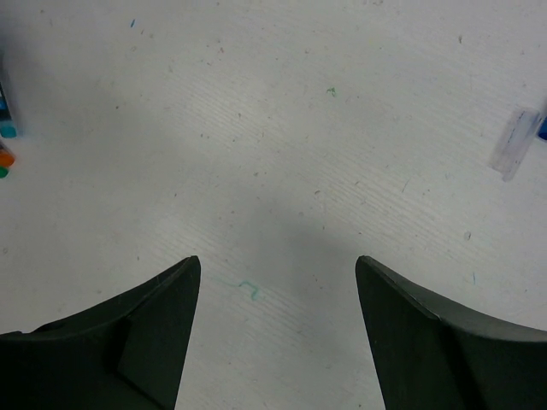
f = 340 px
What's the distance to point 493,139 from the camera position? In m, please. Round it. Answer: Estimated at 0.22 m.
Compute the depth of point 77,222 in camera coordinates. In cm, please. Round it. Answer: Somewhere near 25 cm.
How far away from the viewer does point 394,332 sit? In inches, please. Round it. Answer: 4 in or so.
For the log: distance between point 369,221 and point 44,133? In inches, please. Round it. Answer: Straight line: 10 in.
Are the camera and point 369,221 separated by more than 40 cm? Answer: No.
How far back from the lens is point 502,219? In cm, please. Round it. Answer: Maybe 21 cm.
